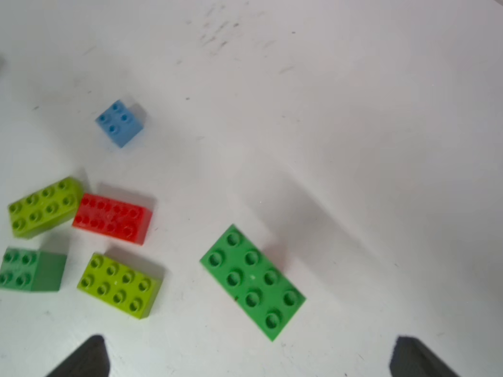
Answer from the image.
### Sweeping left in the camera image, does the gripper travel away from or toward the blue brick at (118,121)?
toward

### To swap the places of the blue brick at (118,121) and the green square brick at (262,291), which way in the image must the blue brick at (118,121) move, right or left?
right

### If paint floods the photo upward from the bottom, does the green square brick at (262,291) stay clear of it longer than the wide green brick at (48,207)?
no

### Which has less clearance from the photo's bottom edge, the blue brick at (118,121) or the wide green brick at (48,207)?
the wide green brick

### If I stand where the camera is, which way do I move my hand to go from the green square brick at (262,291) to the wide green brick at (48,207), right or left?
left

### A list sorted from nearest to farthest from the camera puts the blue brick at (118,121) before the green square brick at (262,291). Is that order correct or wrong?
wrong

